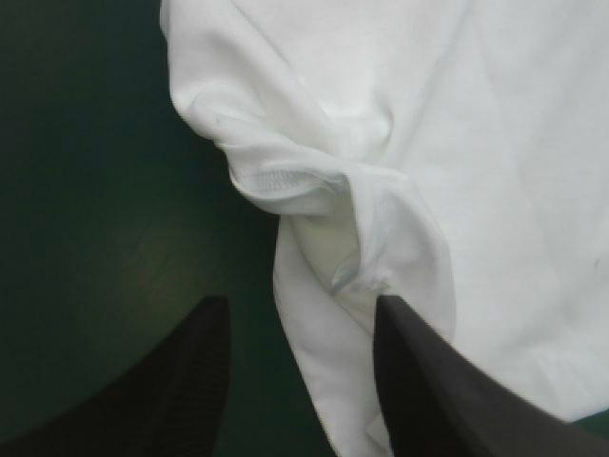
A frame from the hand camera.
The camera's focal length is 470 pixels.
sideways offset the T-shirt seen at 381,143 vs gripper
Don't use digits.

Thirty-two millimetres to the right

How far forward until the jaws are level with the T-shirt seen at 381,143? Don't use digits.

Eighty-seven millimetres

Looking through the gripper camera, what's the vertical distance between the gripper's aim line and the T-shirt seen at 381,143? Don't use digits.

Twenty-eight millimetres up

